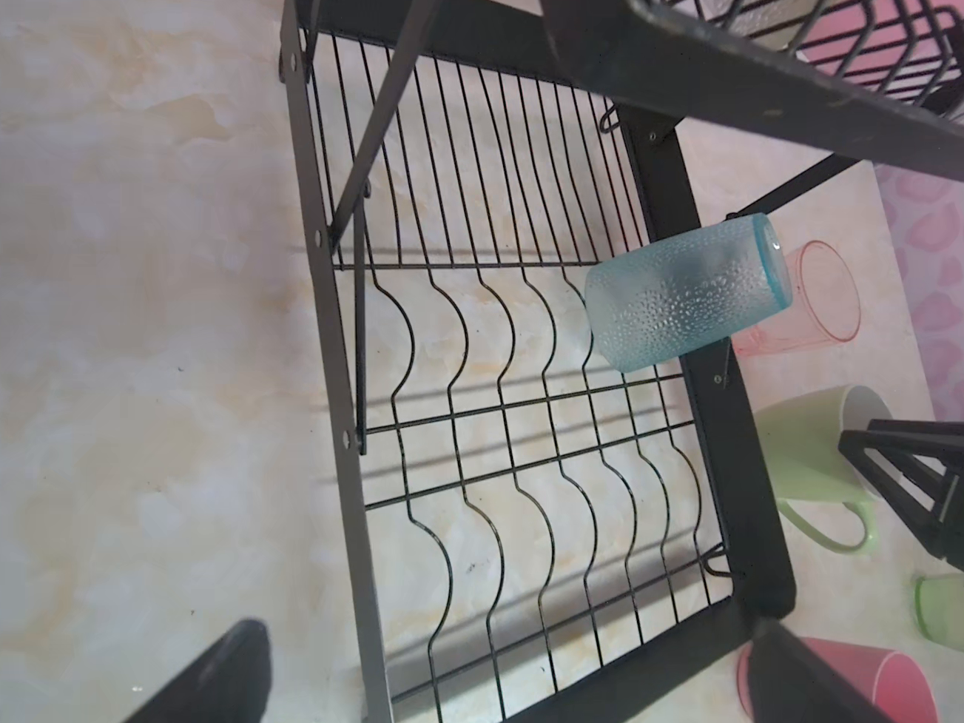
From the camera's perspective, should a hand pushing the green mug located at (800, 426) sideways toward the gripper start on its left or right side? Right
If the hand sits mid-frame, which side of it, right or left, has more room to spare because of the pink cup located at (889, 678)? Left
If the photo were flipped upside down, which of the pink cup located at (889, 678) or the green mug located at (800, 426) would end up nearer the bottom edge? The green mug
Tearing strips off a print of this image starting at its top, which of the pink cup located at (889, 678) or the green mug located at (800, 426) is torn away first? The green mug
